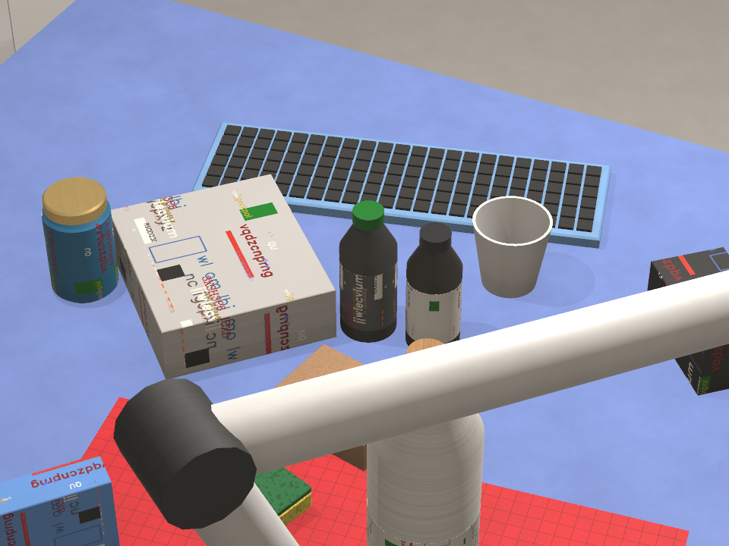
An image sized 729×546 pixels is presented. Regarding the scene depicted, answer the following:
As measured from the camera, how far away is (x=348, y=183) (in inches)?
77.41

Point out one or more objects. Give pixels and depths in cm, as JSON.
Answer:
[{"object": "jar", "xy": [80, 240], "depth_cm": 178.6}, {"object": "keyboard", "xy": [407, 179], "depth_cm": 197.2}]

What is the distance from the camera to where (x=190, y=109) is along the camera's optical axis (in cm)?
210.1

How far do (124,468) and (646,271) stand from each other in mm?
574

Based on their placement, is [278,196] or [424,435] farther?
[278,196]

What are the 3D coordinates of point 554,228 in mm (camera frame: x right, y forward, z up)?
(197, 1912, 46)

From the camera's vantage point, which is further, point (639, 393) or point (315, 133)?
point (315, 133)

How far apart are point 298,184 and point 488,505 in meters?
0.481

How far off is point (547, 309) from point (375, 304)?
0.184 metres

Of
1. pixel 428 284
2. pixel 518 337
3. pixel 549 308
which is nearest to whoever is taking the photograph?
pixel 518 337

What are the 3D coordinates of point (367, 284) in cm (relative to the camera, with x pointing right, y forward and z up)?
(0.3, 175.1, -1.1)

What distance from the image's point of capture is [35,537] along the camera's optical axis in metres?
1.529

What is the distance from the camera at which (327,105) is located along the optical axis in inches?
82.98

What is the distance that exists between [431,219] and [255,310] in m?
0.266

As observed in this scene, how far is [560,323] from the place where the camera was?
1.095m

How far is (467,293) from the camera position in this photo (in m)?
1.856

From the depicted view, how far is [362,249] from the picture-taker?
68.23 inches

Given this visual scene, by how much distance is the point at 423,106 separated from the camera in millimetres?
2105
